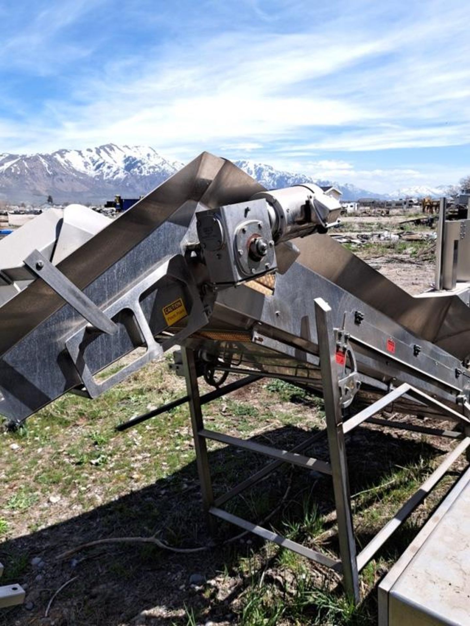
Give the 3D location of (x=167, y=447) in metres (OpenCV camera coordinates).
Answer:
(-0.55, 1.09, 4.36)

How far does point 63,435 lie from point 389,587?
3802 mm

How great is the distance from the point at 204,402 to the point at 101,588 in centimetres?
108

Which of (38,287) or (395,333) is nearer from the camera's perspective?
(38,287)

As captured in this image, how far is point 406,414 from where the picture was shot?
381 cm

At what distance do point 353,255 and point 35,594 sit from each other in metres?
2.36

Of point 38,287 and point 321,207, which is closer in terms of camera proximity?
point 38,287

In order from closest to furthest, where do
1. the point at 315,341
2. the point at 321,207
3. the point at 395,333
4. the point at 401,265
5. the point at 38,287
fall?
the point at 38,287
the point at 321,207
the point at 315,341
the point at 395,333
the point at 401,265

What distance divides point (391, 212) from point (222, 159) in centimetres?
5393

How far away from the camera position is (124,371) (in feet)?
5.12

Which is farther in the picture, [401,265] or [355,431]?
[401,265]

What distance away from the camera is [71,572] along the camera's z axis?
296cm

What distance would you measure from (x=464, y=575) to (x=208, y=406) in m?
3.89

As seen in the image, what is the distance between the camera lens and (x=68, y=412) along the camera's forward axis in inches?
200

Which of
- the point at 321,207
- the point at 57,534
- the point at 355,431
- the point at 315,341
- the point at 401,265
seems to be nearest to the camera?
the point at 321,207

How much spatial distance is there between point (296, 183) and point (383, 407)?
1.15m

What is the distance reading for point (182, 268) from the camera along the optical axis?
175 centimetres

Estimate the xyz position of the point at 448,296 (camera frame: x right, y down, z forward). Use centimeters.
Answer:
(124, -10, 315)

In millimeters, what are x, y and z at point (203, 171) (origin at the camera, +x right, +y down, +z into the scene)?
(-102, -452, 1736)

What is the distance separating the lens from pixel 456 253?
142 inches

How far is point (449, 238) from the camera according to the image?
359 centimetres

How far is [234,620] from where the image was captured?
250cm

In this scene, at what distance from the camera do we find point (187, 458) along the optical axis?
415 centimetres
